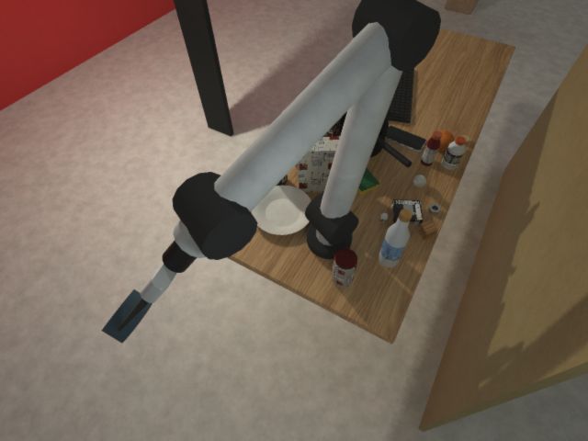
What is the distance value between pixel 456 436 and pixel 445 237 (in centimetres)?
94.0

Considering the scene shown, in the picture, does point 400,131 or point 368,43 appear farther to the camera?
point 400,131

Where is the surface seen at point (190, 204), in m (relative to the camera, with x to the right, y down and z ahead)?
(-0.169, -0.026, 0.601)

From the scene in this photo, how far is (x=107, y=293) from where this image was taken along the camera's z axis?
1831mm

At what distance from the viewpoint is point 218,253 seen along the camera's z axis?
62.2cm

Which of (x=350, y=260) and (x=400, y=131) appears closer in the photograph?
(x=350, y=260)

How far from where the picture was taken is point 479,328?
126.7 centimetres

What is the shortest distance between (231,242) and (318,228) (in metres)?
0.431

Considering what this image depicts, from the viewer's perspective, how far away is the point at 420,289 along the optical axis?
1806 millimetres

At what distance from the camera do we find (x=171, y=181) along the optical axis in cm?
224.2

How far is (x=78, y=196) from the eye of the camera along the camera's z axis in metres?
2.192

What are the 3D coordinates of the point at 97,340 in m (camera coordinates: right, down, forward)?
(-0.906, 0.554, 1.698)

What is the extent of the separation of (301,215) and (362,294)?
12.55 inches

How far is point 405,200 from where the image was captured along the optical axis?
3.891 ft

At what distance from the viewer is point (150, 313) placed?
5.794 ft

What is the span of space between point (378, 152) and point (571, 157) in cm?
58.2

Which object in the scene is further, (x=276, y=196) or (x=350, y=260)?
(x=276, y=196)

